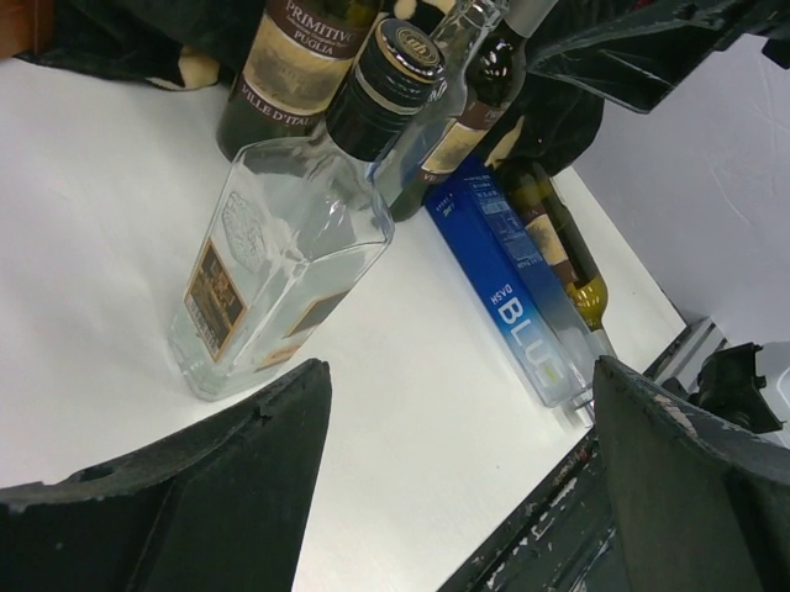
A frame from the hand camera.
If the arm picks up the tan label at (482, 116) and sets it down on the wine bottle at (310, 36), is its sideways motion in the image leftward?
Yes.

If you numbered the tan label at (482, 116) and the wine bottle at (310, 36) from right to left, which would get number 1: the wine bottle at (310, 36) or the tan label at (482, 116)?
The tan label.

